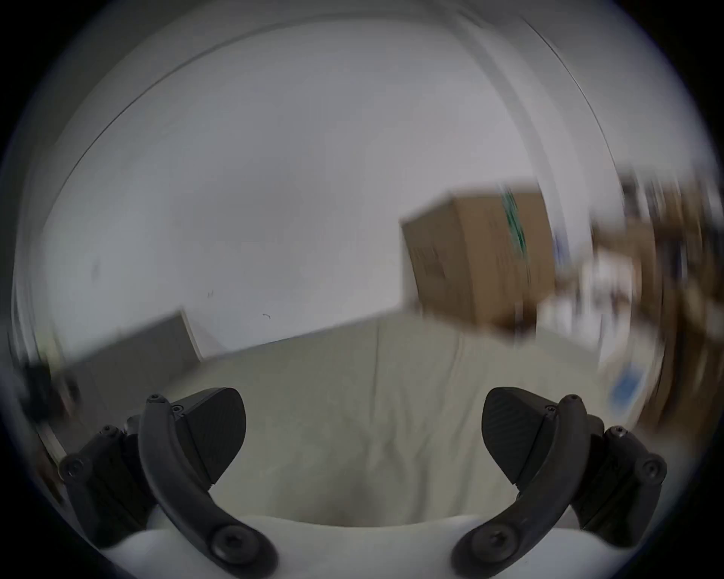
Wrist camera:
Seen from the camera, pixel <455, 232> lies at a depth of 71.3 cm.
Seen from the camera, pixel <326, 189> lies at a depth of 114.4 cm.
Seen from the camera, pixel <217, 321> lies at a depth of 116.0 cm.
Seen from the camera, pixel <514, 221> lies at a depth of 68.1 cm.
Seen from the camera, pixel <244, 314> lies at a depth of 118.1 cm.
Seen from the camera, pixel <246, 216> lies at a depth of 110.0 cm.
